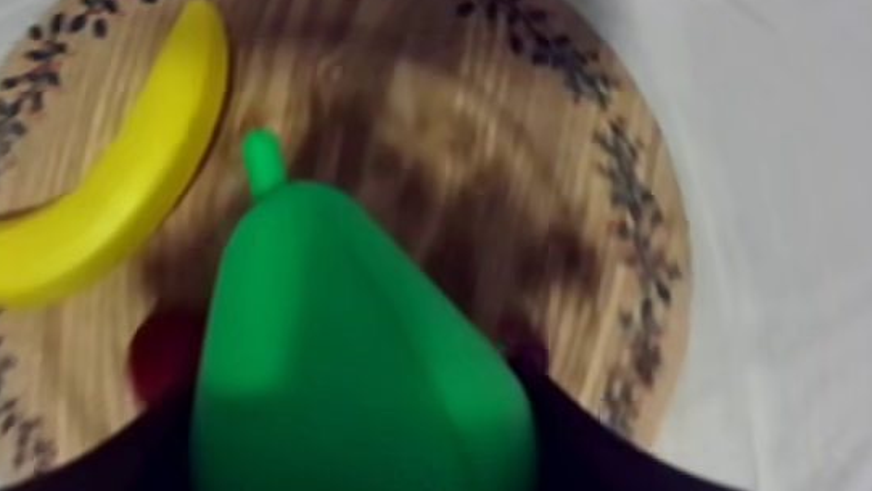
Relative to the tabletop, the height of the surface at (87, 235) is three centimetres.
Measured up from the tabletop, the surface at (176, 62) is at three centimetres.
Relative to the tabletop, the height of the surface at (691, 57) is zero centimetres.
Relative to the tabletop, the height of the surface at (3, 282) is three centimetres.
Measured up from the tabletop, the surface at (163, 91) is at three centimetres.
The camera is twenty-three centimetres above the tabletop.
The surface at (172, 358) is four centimetres above the tabletop.
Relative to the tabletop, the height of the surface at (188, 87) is three centimetres.
